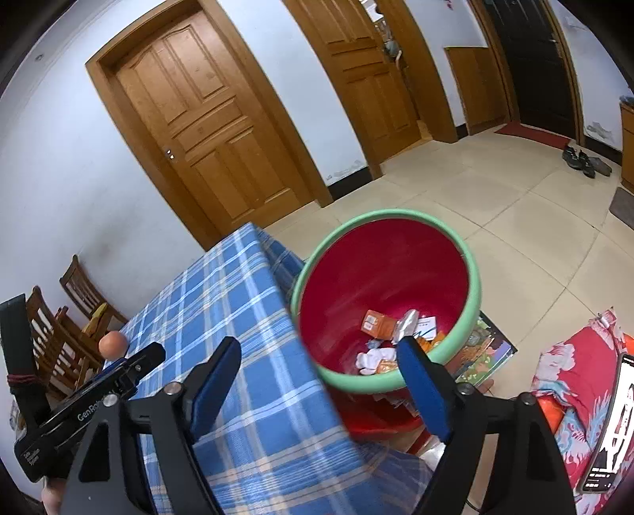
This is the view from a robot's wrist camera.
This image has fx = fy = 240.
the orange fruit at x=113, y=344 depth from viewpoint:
36.6 cm
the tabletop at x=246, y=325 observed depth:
28.2 cm
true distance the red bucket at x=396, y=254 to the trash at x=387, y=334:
16.2 cm
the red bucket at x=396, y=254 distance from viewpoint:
37.5 cm
